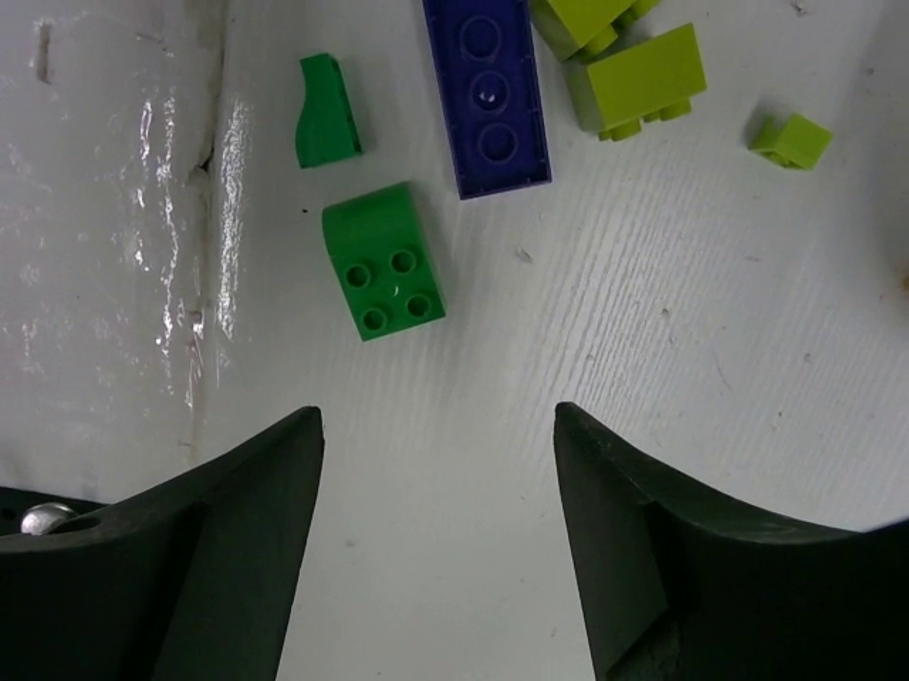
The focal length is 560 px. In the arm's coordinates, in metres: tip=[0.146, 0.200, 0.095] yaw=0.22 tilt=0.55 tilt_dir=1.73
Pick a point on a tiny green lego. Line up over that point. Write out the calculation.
Tiny green lego: pixel (374, 234)
Spot straight below the gripper: (437, 334)
Offset right in the picture: about -0.021 m
Offset up in the picture: about 0.040 m
Picture right, in the arm's axes = (cos(yaw), sin(yaw)) = (cos(0.22), sin(0.22)) = (0.976, 0.218)
Picture up, in the arm's axes = (-sin(yaw), cos(yaw)) = (-0.218, 0.976)
Move = offset right * picture right + offset up * picture up = -0.021 * (0.976, 0.218) + 0.040 * (-0.218, 0.976) = (-0.029, 0.034) m
New position = tip + move = (0.146, 0.200) + (-0.029, 0.034) = (0.117, 0.234) m
Distance to move = sqrt((-0.029)^2 + 0.034^2) = 0.045 m
Lined up before moving (within 0.02 m)? 0.045 >= 0.02, so no
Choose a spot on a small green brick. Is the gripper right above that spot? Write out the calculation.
Small green brick: pixel (797, 145)
Spot straight below the gripper: (437, 334)
Offset right in the picture: about 0.120 m
Offset up in the picture: about 0.068 m
Picture right, in the arm's axes = (cos(yaw), sin(yaw)) = (cos(0.22), sin(0.22)) = (0.976, 0.218)
Picture up, in the arm's axes = (-sin(yaw), cos(yaw)) = (-0.218, 0.976)
Move = offset right * picture right + offset up * picture up = 0.120 * (0.976, 0.218) + 0.068 * (-0.218, 0.976) = (0.102, 0.093) m
New position = tip + move = (0.146, 0.200) + (0.102, 0.093) = (0.248, 0.293) m
Distance to move = sqrt(0.102^2 + 0.093^2) = 0.138 m
Lined up (within 0.02 m)? 0.138 >= 0.02, so no
